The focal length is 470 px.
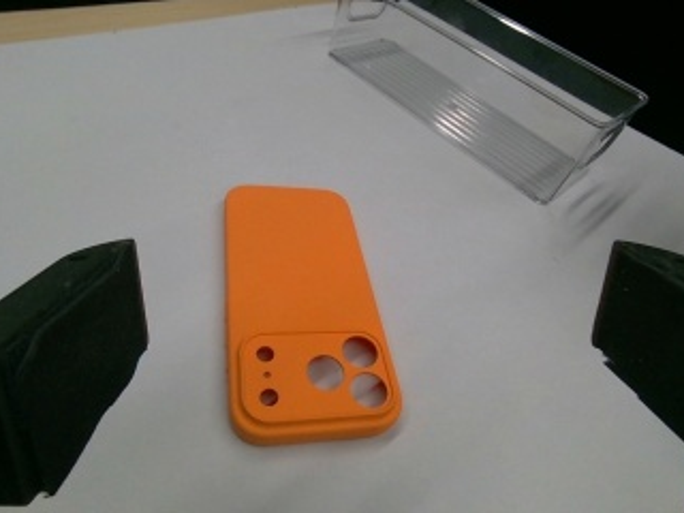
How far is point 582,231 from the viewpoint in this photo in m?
0.348

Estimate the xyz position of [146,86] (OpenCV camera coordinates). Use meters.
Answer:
(-0.147, -0.128, 0.347)

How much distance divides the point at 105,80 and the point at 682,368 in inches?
15.09

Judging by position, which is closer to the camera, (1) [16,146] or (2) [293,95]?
(1) [16,146]

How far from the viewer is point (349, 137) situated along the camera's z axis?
363 millimetres

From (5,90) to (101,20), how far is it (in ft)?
0.583

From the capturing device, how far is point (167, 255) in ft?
0.803

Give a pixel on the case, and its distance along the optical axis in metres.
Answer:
(300, 311), 0.225 metres

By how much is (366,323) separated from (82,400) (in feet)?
0.560

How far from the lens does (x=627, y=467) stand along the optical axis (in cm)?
22.2

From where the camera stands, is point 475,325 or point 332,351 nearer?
point 332,351

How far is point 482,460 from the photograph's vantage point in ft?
0.681

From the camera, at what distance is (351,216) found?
30.0 centimetres

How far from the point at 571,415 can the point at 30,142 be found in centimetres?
34.4

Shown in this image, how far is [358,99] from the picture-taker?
1.338 feet

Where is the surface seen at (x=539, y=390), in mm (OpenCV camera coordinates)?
(103, 70, 241)

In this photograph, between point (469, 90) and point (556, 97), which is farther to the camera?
point (469, 90)

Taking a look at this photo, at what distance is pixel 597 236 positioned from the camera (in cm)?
34.8
